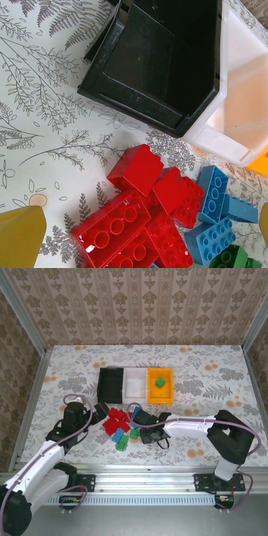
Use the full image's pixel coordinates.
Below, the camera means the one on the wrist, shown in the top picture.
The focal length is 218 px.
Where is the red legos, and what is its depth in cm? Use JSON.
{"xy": [130, 224], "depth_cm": 19.2}
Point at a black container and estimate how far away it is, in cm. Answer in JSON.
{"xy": [157, 67], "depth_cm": 28.5}
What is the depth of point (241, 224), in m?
0.32
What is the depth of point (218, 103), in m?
0.23
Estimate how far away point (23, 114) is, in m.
0.18
